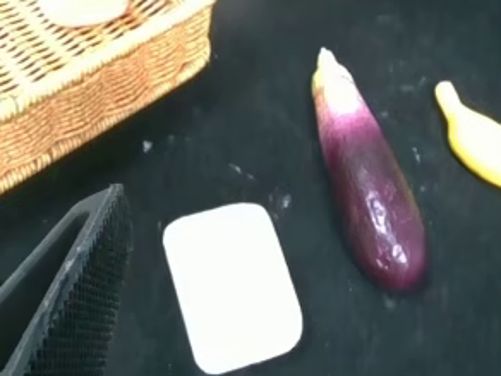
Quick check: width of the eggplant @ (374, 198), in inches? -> 1.6 in.
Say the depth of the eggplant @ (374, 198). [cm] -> 31.6 cm.
